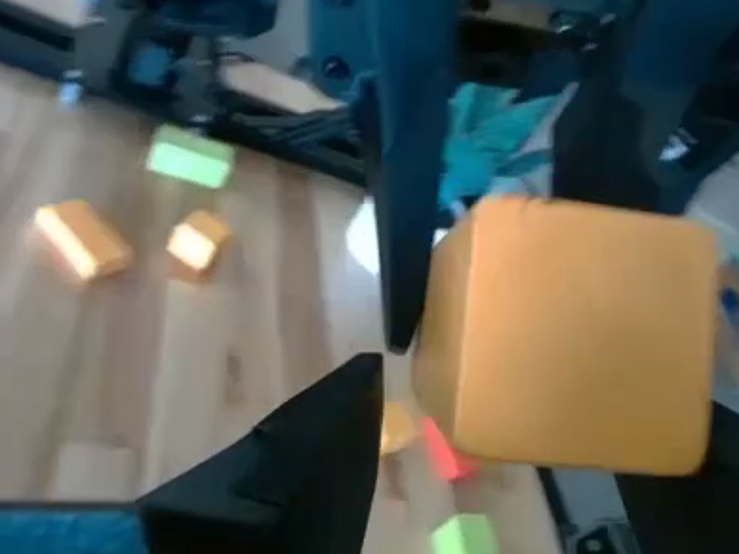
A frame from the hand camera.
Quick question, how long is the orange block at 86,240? Roughly 6.4 centimeters.
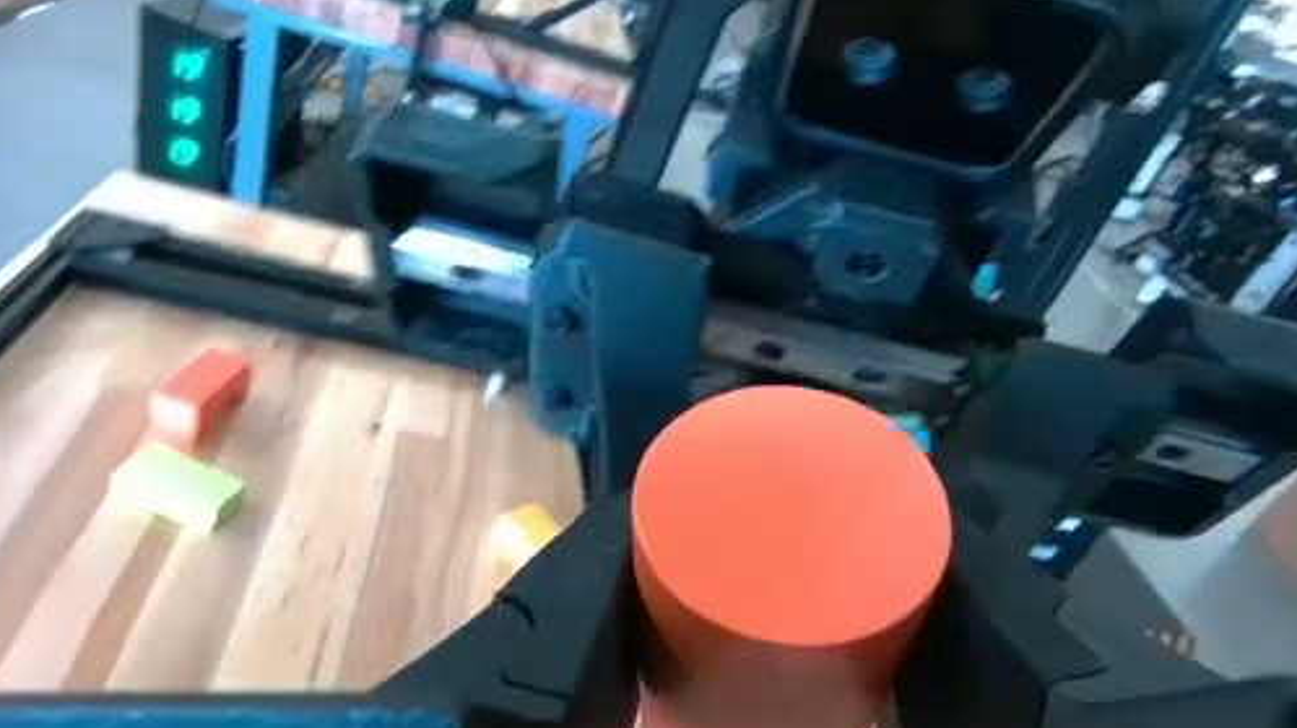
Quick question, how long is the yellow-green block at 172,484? Roughly 6.8 centimeters.
